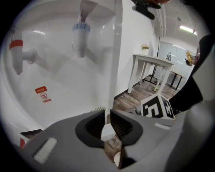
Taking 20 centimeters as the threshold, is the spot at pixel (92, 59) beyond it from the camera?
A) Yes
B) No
B) No
